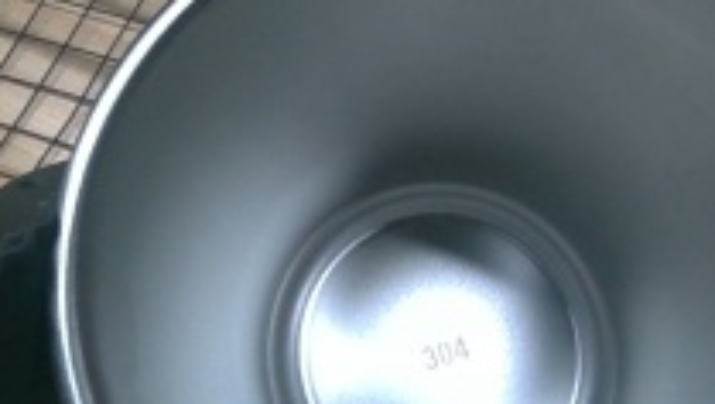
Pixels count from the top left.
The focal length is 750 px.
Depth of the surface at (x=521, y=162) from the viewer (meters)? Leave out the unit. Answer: 0.099
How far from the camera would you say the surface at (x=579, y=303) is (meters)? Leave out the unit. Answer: 0.104
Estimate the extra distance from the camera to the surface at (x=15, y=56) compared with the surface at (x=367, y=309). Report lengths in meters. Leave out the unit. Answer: 0.095
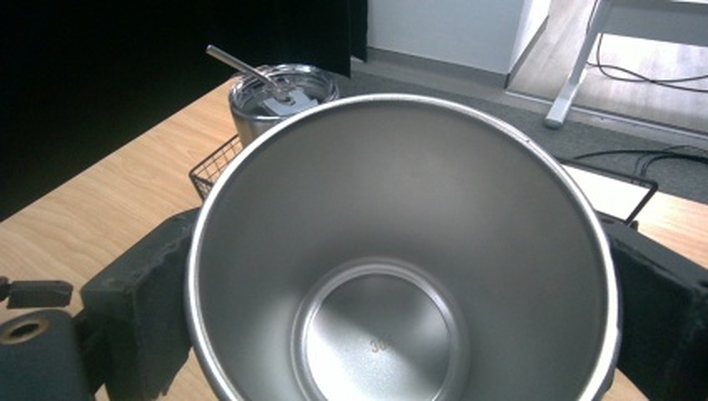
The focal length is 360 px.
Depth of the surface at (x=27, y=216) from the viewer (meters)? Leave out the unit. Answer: 0.453
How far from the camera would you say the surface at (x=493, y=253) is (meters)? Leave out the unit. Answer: 0.091
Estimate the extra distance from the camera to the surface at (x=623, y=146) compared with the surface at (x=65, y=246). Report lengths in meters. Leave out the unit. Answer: 0.984
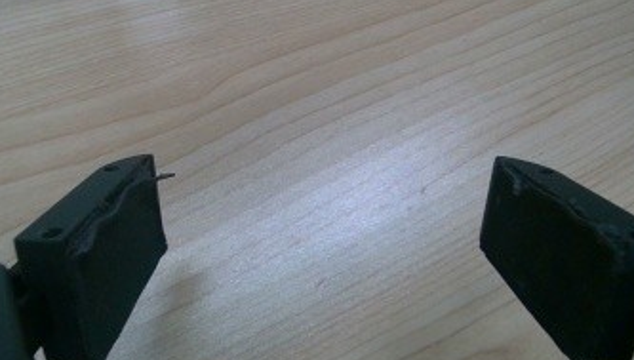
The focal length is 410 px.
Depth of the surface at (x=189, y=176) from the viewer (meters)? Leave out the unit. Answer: 0.137
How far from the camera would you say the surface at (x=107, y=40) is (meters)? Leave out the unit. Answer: 0.161
